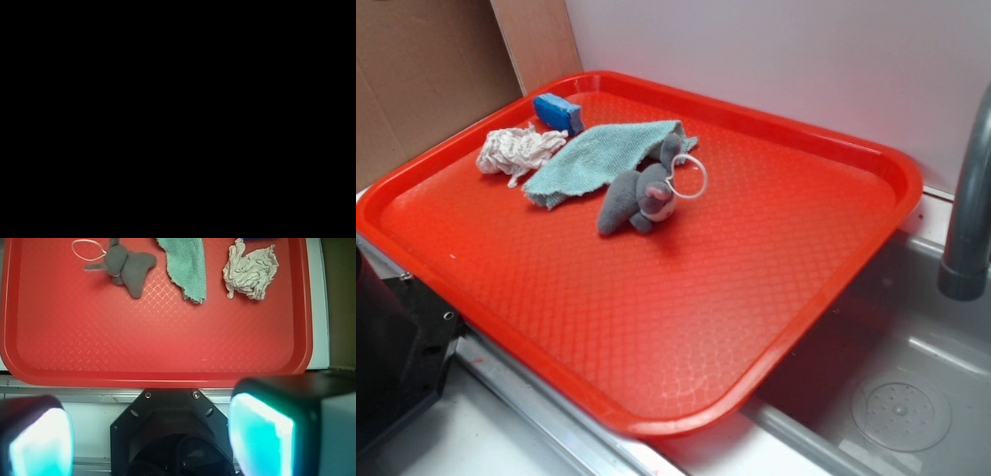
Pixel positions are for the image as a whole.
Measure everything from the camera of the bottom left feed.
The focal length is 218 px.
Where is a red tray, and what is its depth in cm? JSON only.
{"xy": [71, 349], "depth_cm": 29.4}
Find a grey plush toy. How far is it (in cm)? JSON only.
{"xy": [123, 264], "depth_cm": 26.7}
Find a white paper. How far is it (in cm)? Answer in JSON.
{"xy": [251, 270], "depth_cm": 28.4}
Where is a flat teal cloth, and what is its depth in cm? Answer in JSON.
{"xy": [181, 248], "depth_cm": 28.1}
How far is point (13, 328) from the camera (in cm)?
29.1
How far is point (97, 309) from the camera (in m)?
0.297
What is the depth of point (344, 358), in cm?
28.0
